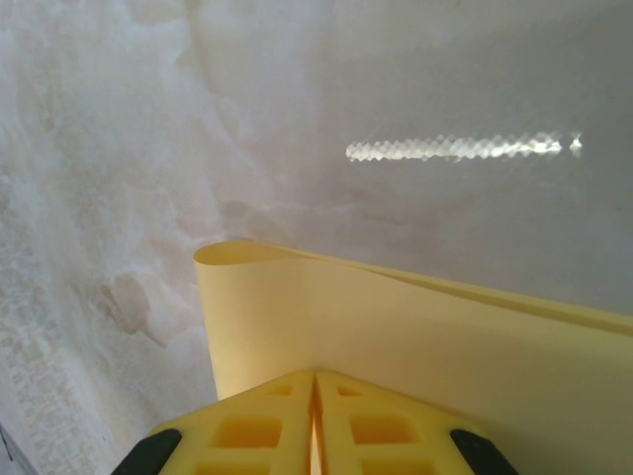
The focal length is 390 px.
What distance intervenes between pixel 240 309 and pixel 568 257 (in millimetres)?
73

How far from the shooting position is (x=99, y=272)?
158mm

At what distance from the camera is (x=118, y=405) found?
19.0 cm

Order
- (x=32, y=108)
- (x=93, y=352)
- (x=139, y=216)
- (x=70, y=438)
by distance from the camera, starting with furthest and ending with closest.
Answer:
(x=70, y=438), (x=93, y=352), (x=32, y=108), (x=139, y=216)

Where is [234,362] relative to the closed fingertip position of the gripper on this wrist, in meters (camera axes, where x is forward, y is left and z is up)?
(0.015, 0.023, 0.002)

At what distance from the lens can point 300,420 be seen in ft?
0.22

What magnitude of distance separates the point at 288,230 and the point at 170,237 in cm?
4.9

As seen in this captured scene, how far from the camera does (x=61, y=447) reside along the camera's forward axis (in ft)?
1.00

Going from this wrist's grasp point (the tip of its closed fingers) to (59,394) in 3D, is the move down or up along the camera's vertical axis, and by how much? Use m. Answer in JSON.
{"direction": "down", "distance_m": 0.068}

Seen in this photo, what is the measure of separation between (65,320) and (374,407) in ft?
0.65

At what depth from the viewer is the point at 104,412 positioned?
0.683 ft

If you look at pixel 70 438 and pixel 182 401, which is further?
pixel 70 438

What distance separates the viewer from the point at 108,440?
218 mm

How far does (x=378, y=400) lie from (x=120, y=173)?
10.4cm

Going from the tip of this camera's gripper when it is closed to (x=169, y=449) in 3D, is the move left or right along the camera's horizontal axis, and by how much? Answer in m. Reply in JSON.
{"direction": "left", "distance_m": 0.023}

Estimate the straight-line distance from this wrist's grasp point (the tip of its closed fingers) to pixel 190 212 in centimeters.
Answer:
5.7

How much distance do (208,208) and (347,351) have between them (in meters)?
0.05

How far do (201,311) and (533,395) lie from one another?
0.291 feet

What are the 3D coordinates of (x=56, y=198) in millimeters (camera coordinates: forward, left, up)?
(165, 111, 19)

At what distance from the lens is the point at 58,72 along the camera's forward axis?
13.2cm

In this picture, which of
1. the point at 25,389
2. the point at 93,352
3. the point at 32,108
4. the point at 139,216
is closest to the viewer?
the point at 139,216

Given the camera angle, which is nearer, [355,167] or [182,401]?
[355,167]

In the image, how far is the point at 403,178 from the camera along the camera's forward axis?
0.07 meters

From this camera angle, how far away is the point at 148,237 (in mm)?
124

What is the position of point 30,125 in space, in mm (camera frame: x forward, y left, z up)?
(161, 120, 49)

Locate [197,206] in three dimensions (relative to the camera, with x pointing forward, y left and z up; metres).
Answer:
(0.103, 0.032, 0.009)

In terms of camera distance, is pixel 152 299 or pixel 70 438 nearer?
pixel 152 299
